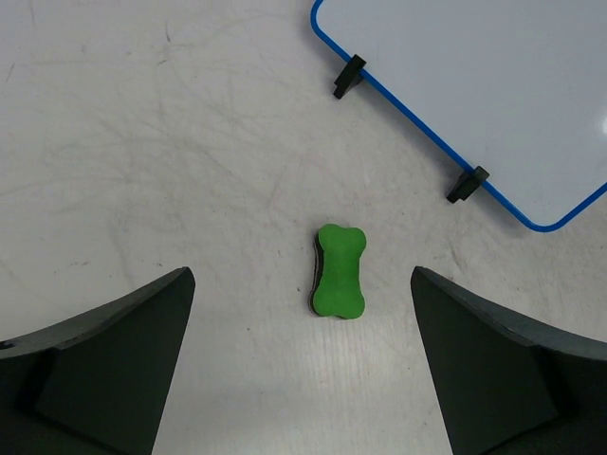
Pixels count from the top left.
[request] Judging from the image, how far is the whiteboard seen at <493, 85> from the eraser seen at <340, 270> (cm)?
[reply] 19.7 centimetres.
[request] Looking at this photo, what's the depth of the eraser seen at <340, 270> (cm)?
[reply] 28.1 centimetres.
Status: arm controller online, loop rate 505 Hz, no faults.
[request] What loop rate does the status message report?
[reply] The reported loop rate is 505 Hz.
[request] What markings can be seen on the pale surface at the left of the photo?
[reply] It has faint grey smudges and streaks.
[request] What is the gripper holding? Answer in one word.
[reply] Nothing
[request] Estimate the camera's range to the surface at <361, 408>. Use cm.
[reply] 27.4 centimetres.
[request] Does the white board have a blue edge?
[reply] Yes, it does.
[request] Measured from the camera, is the surface at <310, 326> farther than the surface at <257, 18>? Answer yes or no.
[reply] No.
